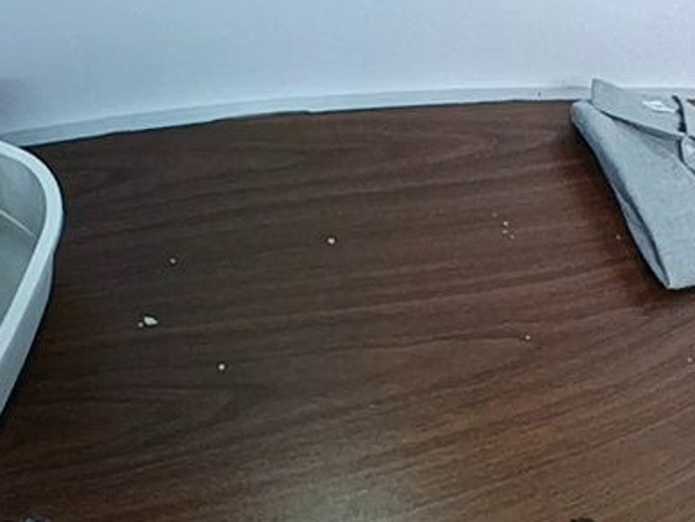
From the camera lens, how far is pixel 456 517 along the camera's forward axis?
325 millimetres

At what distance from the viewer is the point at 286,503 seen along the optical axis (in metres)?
0.313

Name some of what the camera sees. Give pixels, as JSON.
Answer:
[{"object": "white basket", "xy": [24, 272]}]

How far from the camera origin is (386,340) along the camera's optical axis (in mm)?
385

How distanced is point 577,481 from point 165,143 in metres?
0.385

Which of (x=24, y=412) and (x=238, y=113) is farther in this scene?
(x=238, y=113)

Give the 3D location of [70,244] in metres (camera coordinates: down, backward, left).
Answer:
(-0.011, -0.381, 0.189)

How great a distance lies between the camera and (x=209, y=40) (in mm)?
446

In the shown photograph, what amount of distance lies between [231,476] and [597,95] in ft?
1.567

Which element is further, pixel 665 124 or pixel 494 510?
pixel 665 124

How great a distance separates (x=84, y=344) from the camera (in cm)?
34.3

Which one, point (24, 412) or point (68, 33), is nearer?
point (24, 412)

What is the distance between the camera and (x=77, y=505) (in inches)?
11.29

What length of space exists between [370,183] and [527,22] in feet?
0.790

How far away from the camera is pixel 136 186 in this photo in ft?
1.377

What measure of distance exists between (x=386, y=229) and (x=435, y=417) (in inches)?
5.71

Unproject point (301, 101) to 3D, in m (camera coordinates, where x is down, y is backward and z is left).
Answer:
(-0.139, -0.509, 0.040)

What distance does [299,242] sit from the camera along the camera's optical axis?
1.372 ft
